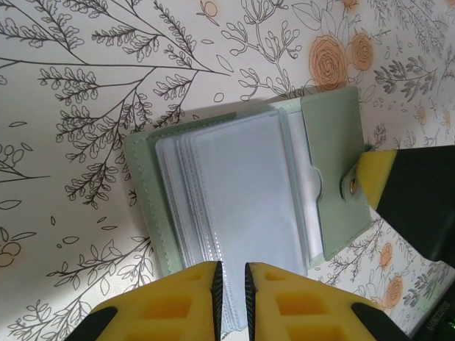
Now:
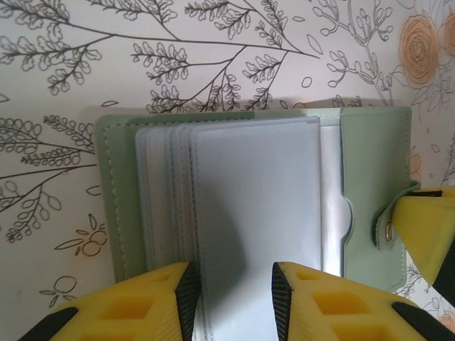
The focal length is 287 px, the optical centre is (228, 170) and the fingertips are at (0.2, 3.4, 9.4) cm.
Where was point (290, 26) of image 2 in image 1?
[199, 48]
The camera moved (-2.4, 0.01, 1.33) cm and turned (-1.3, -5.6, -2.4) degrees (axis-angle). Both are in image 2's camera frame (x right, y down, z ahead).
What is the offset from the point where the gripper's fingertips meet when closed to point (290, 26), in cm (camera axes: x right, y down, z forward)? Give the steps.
Match in image 1: (199, 48)
Lens distortion: small
Without the rotation = (199, 48) rotated by (1.3, 5.6, 2.4) degrees = (232, 40)
Disparity in x = 232 - 290 = -58 px
Pixels from centre = 232 - 228 = 4 px
Depth = (focal length · move right - pixels from centre · move ahead) / disparity = (287 · (-2.4) - 4 · 1.33) / (-58) = (-688.8 - 5.32) / (-58) = -694.12 / (-58) = 12.0 cm
Right of the camera = (x - centre x) · depth / focal length = (290 - 228) · 12.0 / 287 = 2.6 cm
Down from the camera = (y - centre y) · depth / focal length = (26 - 170) · 12.0 / 287 = -6.0 cm
Offset = (right, down, depth) - fingertips = (2.6, -6.0, 12.0) - (0.2, 3.4, 9.4) = (2.4, -9.4, 2.6) cm
Between the fingers? no
